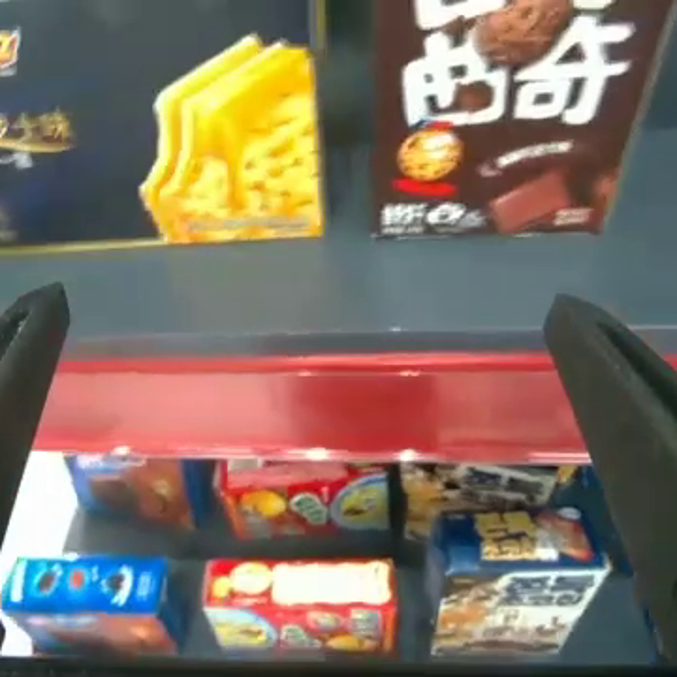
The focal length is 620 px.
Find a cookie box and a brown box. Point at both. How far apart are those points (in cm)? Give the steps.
Cookie box: pixel (298, 604), depth: about 48.5 cm
Brown box: pixel (510, 76), depth: about 20.0 cm
Difference in the image plane: about 29.7 cm
Depth difference = 48.5 - 20.0 = 28.5 cm
Total distance = sqrt(difference in the image plane^2 + depth difference^2) = sqrt(29.7^2 + 28.5^2) = 41.2 cm
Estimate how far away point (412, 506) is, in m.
0.557
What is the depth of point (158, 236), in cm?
27.0
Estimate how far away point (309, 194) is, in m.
0.246
